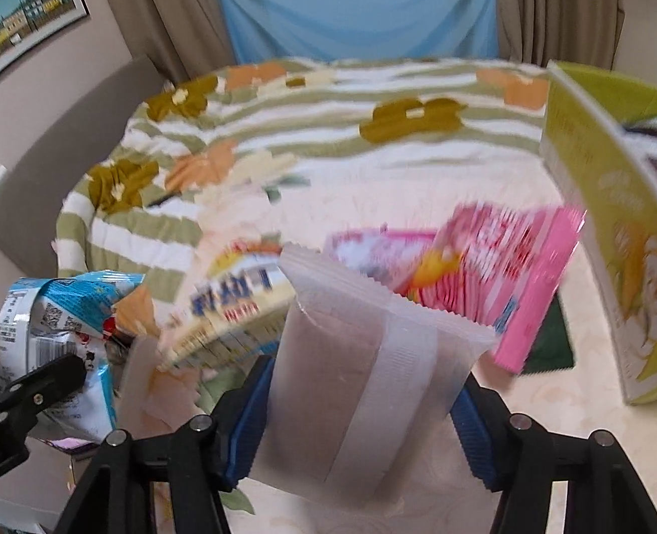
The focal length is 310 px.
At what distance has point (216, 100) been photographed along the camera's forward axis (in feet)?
3.14

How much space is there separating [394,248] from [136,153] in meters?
0.98

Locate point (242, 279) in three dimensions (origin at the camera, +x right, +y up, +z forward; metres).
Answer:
(-0.052, -0.007, 0.181)

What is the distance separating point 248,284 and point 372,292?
0.10 metres

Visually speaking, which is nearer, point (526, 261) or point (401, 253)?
point (526, 261)

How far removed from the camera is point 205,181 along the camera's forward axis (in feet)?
2.59

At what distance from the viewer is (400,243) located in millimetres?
211

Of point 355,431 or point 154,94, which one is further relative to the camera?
point 154,94

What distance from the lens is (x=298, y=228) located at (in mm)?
291

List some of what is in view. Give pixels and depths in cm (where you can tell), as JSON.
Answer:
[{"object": "pale translucent packet", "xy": [372, 377], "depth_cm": 9.5}, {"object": "yellow snack pack", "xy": [237, 302], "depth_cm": 17.4}, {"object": "green cardboard box", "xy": [643, 262]}, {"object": "table", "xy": [650, 450]}]

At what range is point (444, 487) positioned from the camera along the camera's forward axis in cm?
13.5

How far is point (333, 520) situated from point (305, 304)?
0.483ft

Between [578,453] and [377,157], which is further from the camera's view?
[377,157]

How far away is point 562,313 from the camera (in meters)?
0.17

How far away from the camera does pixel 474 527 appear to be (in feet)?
0.37

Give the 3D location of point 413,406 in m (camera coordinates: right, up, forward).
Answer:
(0.028, -0.048, 0.095)

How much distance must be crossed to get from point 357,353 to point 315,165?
0.62m

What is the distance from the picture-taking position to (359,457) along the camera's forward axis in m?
0.10
